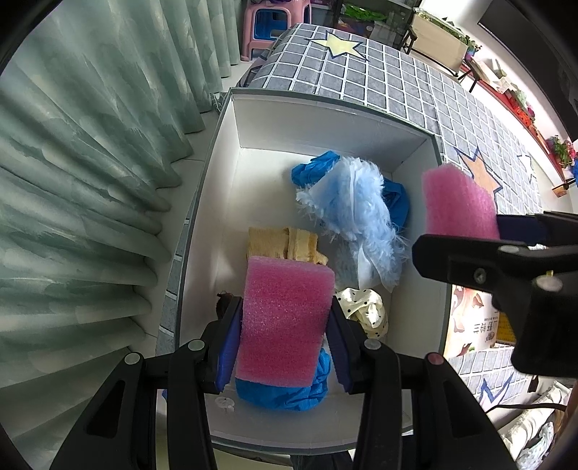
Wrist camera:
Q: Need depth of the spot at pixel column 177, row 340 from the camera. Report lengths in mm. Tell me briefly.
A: Close to 121 millimetres.
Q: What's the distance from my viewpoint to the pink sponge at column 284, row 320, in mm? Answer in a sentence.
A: The pink sponge at column 284, row 320 sits about 99 millimetres away.
